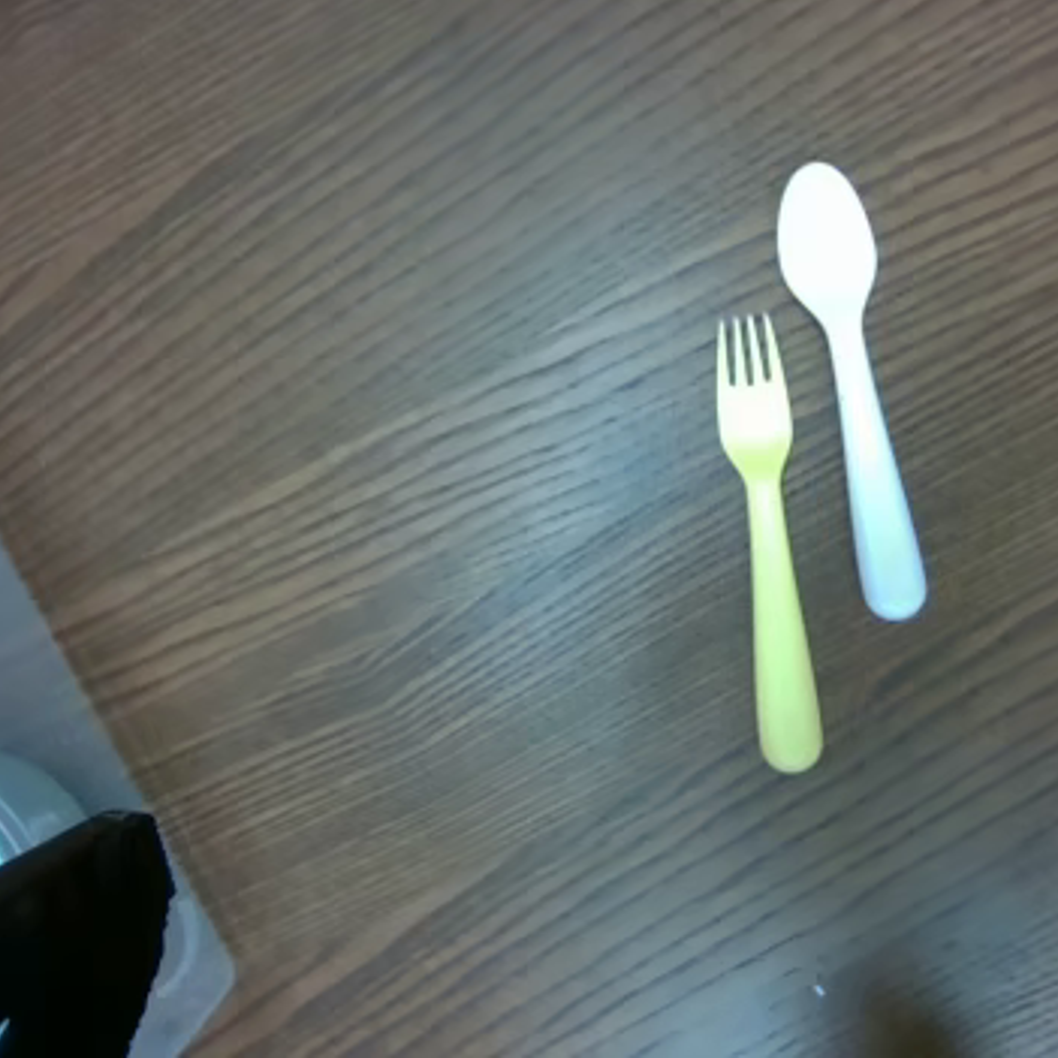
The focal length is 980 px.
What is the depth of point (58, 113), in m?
0.375
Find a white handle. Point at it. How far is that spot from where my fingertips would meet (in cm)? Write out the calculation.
Where the fingertips would meet: pixel (613, 870), depth ≈ 9.5 cm
White handle: pixel (881, 513), depth ≈ 34.2 cm
Ahead = object depth - fingertip depth = 34.2 - 9.5 = 24.7 cm
Right of the fingertips ≈ 9.3 cm
Down from the fingertips ≈ -3.4 cm
Distance = √(ahead² + right² + down²) = √(24.7² + 9.3² + (-3.4)²) = 26.6 cm
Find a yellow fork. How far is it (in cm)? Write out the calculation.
Position in the image: (755, 405)
Opposite edges: (744, 318), (788, 771)
Span in pixels = √((788 - 744)² + (771 - 318)²) = 455 px
Actual span ≈ 16.3 cm
Depth = focal length × actual span / span in pixels = 980 × 16.3 / 455 = 35.1 cm
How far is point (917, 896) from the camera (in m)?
0.349
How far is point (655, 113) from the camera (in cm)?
35.5
